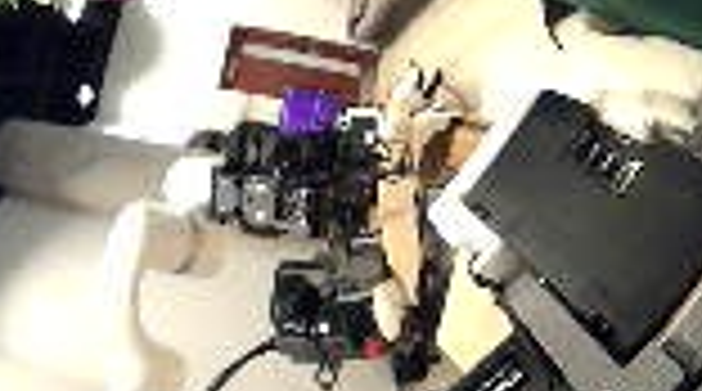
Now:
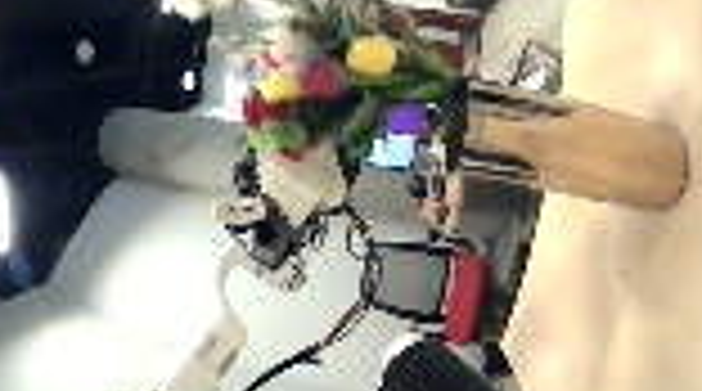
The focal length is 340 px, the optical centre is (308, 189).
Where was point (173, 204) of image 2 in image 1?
[65, 227]
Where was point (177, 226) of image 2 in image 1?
[70, 252]
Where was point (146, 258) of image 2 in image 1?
[40, 286]
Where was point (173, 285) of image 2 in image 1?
[72, 315]
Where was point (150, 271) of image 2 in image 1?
[46, 301]
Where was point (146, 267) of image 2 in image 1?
[40, 296]
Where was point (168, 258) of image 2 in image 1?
[64, 286]
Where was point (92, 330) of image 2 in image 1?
out of view
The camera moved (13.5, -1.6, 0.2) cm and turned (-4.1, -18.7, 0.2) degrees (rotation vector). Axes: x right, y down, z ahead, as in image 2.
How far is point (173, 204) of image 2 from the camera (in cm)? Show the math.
Match in image 1: (65, 227)
Lens distortion: too large to triangulate
Depth ≈ 326.5 cm
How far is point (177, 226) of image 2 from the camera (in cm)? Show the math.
Match in image 1: (70, 252)
Lens distortion: too large to triangulate
Depth ≈ 303.4 cm
